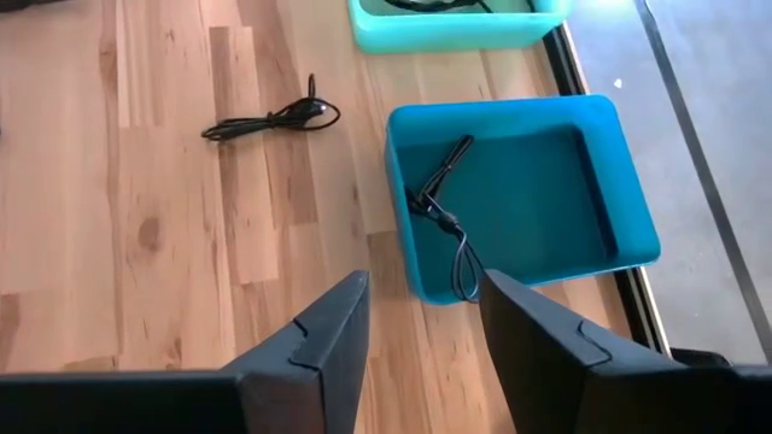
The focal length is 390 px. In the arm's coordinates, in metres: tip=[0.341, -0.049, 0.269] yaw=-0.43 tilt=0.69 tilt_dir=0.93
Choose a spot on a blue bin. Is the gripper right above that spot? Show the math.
Blue bin: at (627, 181)
Where the gripper would land: (356, 325)
Offset right in the picture ≈ 0.282 m
Offset up in the picture ≈ 0.148 m
Picture right, in the arm's axes = (cos(yaw), sin(yaw)) = (cos(-0.43), sin(-0.43)) = (0.909, -0.417)
Picture up, in the arm's axes = (-sin(yaw), cos(yaw)) = (0.417, 0.909)
Move = offset right * picture right + offset up * picture up = 0.282 * (0.909, -0.417) + 0.148 * (0.417, 0.909) = (0.318, 0.017) m
Target = tip + move = (0.341, -0.049) + (0.318, 0.017) = (0.659, -0.032) m
Length of the move = sqrt(0.318^2 + 0.017^2) = 0.318 m
Lined up (within 0.02 m)? 0.318 >= 0.02, so no
